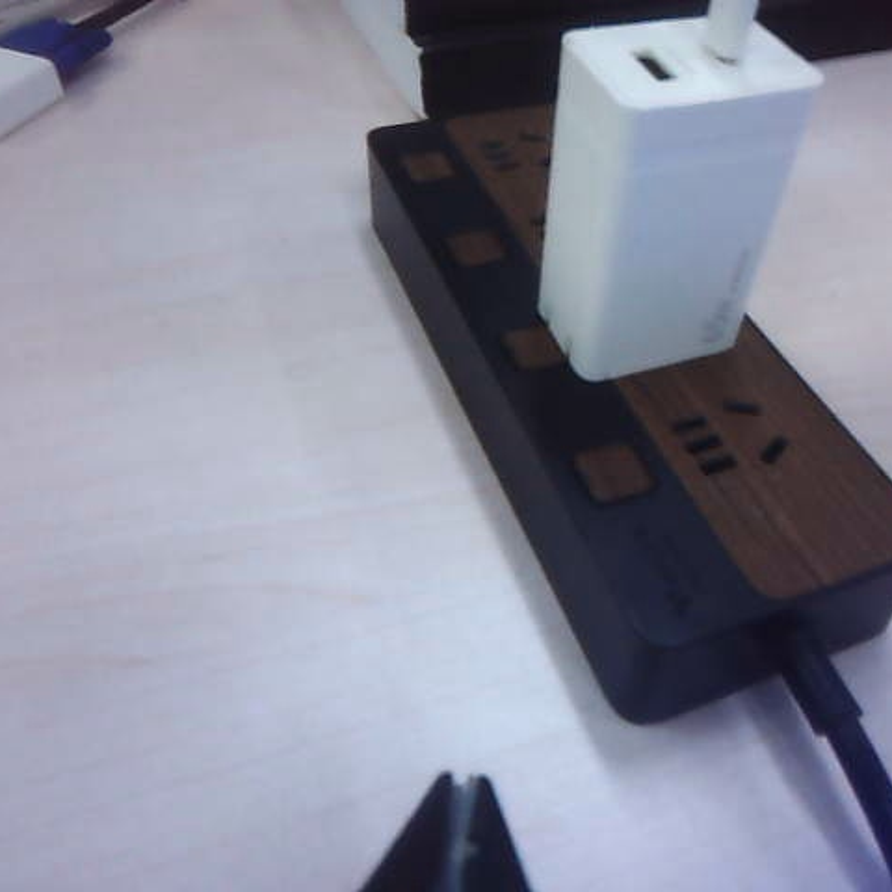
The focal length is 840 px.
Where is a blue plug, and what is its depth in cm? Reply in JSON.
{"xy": [62, 43], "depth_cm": 33.1}
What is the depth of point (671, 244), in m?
0.175
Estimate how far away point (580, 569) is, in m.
0.174
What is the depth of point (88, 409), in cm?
22.5
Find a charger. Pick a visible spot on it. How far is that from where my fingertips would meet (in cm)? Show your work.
Where the fingertips would meet: at (463, 786), depth ≈ 9.5 cm
Charger: at (669, 207), depth ≈ 16.8 cm
Ahead = object depth - fingertip depth = 16.8 - 9.5 = 7.3 cm
Right of the fingertips ≈ 3.4 cm
Down from the fingertips ≈ -8.6 cm
Total distance = √(ahead² + right² + down²) = √(7.3² + 3.4² + (-8.6)²) = 11.8 cm
